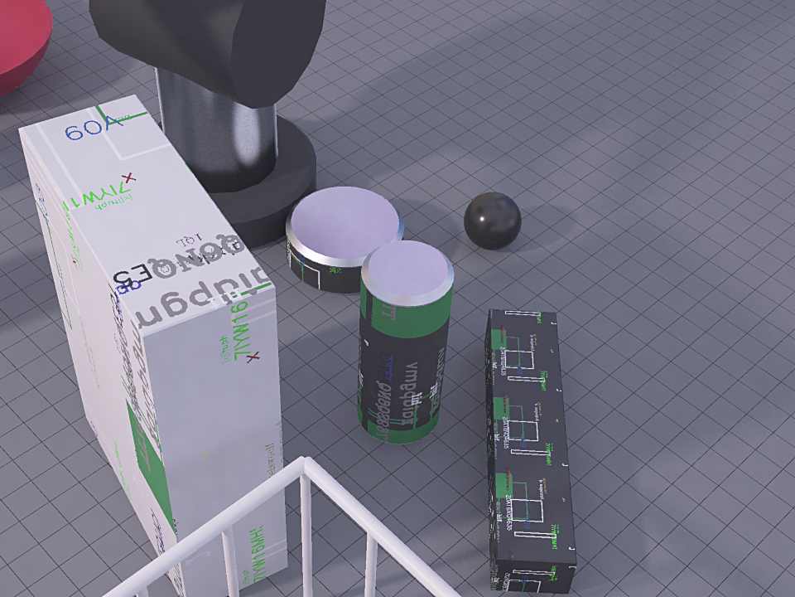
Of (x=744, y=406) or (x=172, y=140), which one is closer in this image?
(x=744, y=406)

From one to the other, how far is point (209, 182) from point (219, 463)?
1.042 feet

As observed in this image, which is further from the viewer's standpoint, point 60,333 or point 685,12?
point 685,12

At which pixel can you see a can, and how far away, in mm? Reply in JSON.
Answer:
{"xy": [402, 340], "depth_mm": 668}

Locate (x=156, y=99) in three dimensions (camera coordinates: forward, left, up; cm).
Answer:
(98.4, 20.3, 16.7)

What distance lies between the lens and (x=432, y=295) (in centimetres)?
65.1

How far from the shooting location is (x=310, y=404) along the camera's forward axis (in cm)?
76.3

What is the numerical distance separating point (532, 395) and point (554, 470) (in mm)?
58

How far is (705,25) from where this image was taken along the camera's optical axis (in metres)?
1.10

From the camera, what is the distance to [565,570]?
65.5cm

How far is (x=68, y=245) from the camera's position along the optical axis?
1.882 ft

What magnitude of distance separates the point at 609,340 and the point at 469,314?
0.324 ft

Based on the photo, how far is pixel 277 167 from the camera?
0.87 m

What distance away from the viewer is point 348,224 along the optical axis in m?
0.83

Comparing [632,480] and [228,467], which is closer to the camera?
[228,467]

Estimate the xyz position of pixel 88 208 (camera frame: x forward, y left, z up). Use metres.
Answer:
(0.542, 0.143, 0.042)

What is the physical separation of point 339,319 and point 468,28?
0.39m

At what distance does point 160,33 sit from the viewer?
2.456 feet
